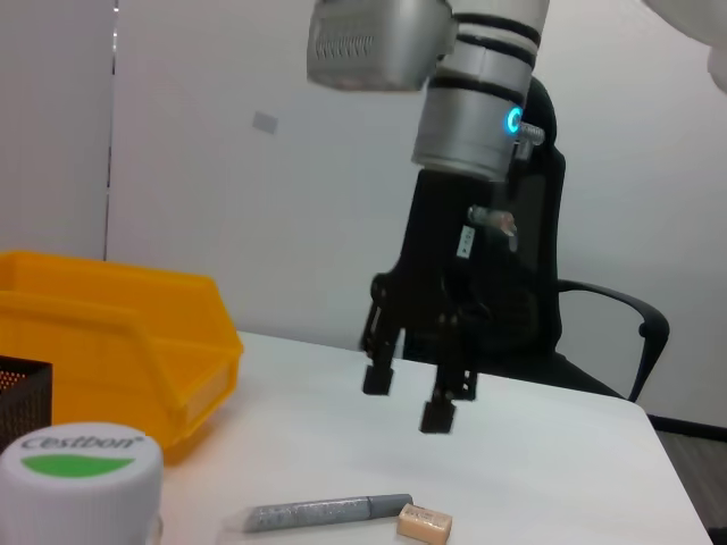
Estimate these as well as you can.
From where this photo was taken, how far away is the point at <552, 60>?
2.24 m.
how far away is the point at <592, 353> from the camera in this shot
2.45 m.
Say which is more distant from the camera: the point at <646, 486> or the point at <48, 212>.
The point at <48, 212>.
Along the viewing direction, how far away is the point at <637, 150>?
2.27 m.
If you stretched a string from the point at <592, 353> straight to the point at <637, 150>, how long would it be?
0.71 m.
